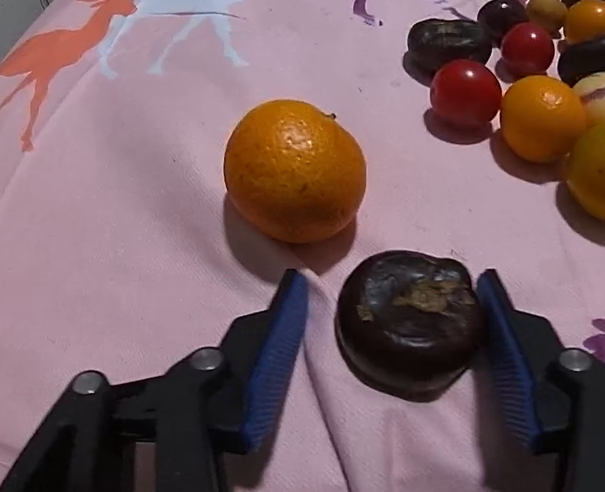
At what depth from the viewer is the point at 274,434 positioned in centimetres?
10.3

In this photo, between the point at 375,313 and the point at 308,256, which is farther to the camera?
the point at 308,256

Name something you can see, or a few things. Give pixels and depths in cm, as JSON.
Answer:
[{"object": "pink deer-print tablecloth", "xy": [124, 206], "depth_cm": 16.0}]

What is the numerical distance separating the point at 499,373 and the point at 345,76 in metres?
0.156

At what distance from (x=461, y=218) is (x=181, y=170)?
11.2 centimetres

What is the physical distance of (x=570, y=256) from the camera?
12.2cm

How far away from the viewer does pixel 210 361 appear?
0.277ft

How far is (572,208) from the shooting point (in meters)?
0.132

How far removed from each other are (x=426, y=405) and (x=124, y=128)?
178 millimetres

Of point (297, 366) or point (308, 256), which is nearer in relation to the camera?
point (297, 366)

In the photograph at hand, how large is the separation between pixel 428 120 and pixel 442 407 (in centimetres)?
12.1

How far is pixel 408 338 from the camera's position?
3.78 inches

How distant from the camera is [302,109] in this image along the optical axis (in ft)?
0.397

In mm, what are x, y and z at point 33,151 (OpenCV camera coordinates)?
(-147, -41, 185)

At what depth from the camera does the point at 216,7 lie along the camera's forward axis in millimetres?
251

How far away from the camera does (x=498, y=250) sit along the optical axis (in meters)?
0.129

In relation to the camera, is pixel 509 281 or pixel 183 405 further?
pixel 509 281

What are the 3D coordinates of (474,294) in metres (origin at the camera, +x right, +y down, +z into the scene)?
(0.046, 0.014, 0.106)
